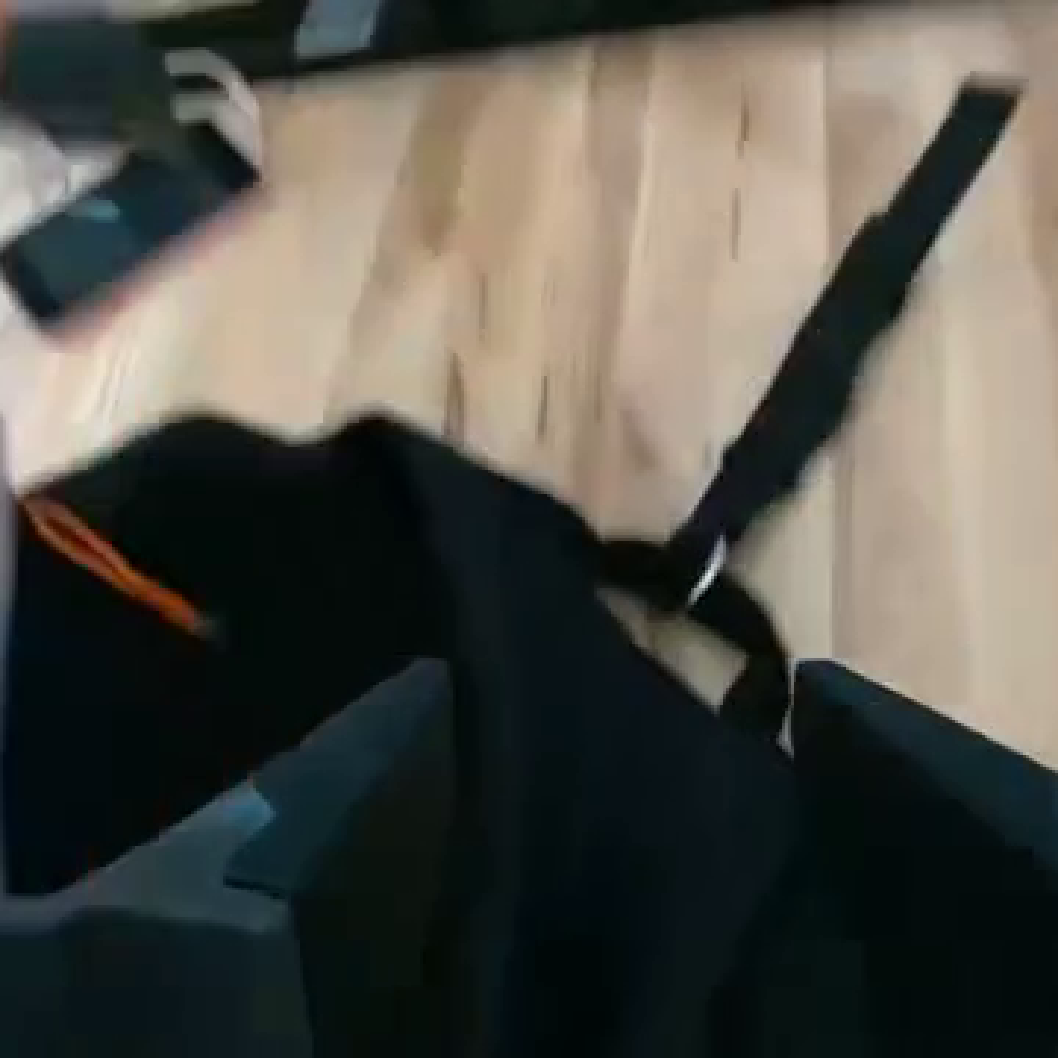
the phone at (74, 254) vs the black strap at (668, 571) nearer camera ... the black strap
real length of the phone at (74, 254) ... 14.5 cm
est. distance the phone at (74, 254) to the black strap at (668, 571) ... 38.1 cm
